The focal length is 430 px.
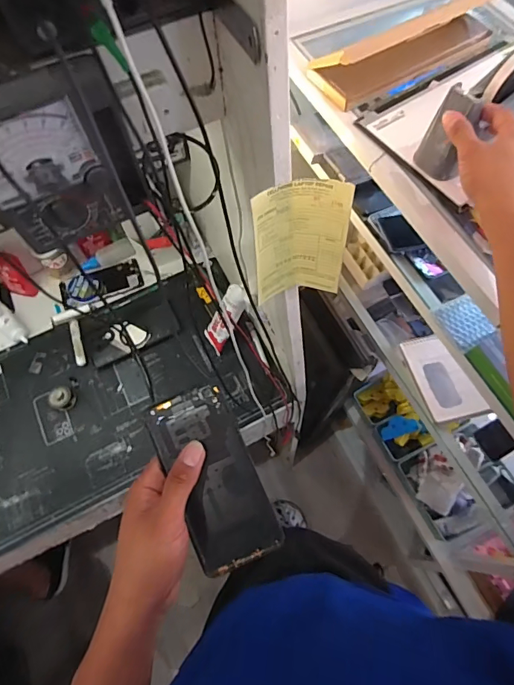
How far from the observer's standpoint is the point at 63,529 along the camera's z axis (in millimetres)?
705

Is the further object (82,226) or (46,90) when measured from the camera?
(82,226)

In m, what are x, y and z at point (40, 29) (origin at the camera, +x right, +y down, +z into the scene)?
(-0.143, -0.207, 0.281)

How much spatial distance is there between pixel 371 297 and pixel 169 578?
98.0 cm

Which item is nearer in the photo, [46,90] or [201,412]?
[46,90]

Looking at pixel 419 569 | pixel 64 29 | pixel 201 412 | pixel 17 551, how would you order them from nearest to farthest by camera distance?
pixel 64 29
pixel 201 412
pixel 17 551
pixel 419 569

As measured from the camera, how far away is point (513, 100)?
509mm

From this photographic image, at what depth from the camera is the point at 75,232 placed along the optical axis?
16.13 inches

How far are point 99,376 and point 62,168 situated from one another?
1.545ft

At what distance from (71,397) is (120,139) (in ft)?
1.652

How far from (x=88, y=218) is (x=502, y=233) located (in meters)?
0.404

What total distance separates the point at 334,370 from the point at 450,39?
0.616 m

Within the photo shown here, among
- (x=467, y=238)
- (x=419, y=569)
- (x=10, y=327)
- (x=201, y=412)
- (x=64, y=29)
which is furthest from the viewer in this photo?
(x=419, y=569)

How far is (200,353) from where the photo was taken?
30.13 inches

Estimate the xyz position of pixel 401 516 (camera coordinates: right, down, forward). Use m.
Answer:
(0.438, 0.527, 1.301)

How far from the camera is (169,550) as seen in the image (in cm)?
33.6

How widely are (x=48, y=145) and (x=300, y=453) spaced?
112.6 cm

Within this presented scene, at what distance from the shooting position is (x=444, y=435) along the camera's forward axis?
86.1 cm

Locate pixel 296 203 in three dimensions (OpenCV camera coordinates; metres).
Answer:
(0.038, -0.134, 0.407)

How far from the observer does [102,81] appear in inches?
12.35

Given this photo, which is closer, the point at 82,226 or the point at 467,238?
the point at 82,226

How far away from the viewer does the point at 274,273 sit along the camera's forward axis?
468 millimetres

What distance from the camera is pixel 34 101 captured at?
0.301 meters
